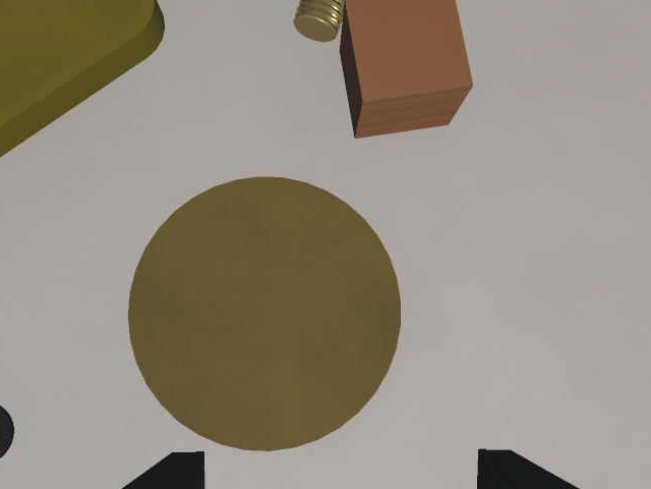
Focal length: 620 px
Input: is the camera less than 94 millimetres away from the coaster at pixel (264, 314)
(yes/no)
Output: No.
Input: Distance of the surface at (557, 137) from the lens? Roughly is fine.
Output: About 238 millimetres.
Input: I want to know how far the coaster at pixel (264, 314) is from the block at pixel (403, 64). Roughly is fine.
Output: About 97 millimetres.
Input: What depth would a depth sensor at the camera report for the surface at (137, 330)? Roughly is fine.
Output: About 218 millimetres.
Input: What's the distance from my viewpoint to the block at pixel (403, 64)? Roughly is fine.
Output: About 203 millimetres.
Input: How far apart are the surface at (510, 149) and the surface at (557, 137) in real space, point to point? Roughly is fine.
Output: About 19 millimetres.
